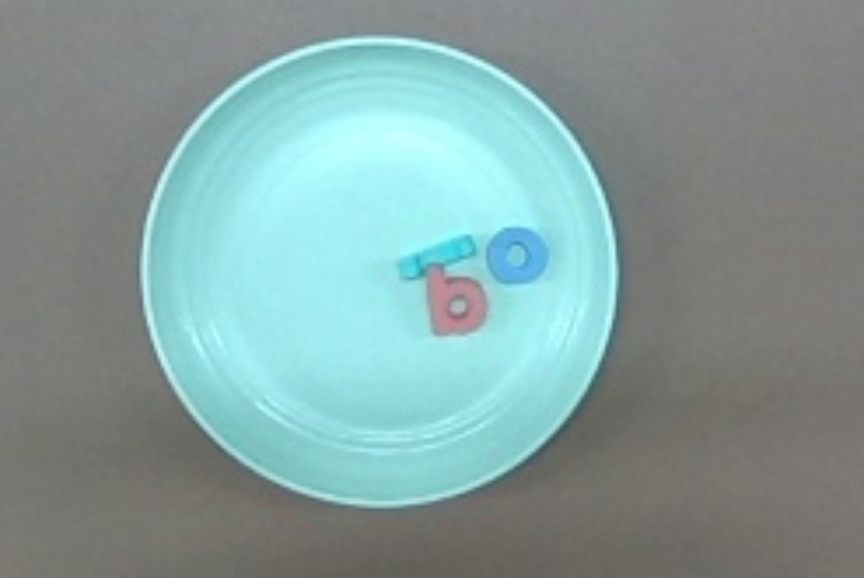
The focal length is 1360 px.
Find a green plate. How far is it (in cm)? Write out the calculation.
Pixel: (362, 152)
Edges: (145, 273), (617, 273)
Size in the image = 617 - 145 = 472 px
Physical size ≈ 19.6 cm
Depth = focal length * physical size / size in the image = 1360 * 19.6 / 472 = 56.5 cm
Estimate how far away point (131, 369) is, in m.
0.588
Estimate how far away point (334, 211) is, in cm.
58.0
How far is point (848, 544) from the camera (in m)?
0.618
